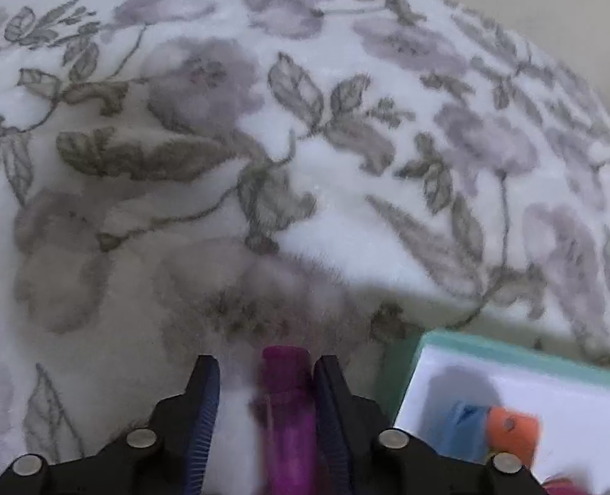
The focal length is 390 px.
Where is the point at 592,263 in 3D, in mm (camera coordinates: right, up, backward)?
(165, -6, -174)

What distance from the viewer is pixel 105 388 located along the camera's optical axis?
11.4 cm

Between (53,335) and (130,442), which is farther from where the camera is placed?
(53,335)

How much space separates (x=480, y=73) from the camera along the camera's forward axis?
21.7cm

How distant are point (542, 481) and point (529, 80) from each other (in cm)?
25.3

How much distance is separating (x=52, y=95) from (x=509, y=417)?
0.810ft

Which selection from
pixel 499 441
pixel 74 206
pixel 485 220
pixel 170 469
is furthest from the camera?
pixel 485 220

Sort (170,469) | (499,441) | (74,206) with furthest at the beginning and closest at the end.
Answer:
1. (74,206)
2. (499,441)
3. (170,469)

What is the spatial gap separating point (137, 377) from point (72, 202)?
7.8cm

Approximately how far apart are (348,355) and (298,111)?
0.366 feet

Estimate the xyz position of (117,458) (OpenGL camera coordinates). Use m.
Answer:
(-0.038, -0.044, -0.065)

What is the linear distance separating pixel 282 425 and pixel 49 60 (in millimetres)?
225

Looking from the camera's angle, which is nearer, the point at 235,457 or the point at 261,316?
the point at 235,457

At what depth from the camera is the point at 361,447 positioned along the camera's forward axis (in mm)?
74

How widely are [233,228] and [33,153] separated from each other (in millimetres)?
104

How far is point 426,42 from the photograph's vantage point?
218 millimetres

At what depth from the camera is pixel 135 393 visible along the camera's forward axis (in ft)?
0.381

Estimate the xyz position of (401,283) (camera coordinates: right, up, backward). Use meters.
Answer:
(0.037, -0.013, -0.143)

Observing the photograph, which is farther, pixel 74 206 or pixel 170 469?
pixel 74 206

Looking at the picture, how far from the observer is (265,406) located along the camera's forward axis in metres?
0.123

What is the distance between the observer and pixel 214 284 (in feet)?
0.446

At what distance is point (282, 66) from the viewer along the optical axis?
0.185 meters

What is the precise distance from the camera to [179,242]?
13.9cm
